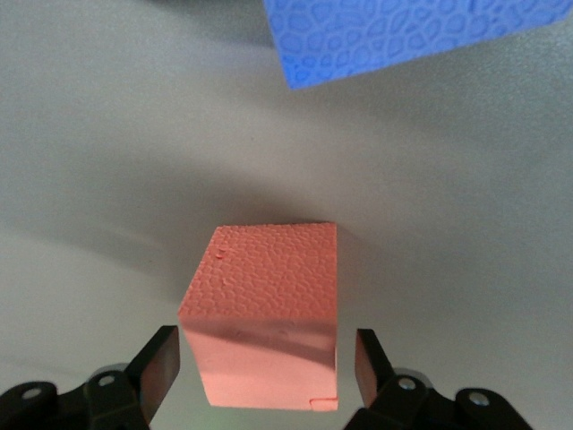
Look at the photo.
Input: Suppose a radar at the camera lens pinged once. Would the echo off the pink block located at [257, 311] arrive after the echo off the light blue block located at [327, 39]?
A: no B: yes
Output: B
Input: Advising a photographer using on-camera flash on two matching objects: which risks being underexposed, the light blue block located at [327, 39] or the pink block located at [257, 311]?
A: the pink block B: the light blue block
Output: A
